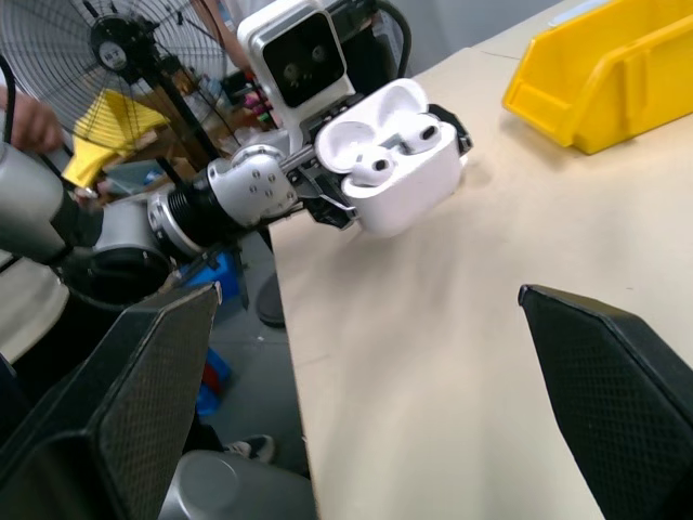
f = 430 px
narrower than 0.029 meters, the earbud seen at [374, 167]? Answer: Yes
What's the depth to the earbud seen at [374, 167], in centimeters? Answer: 17.6
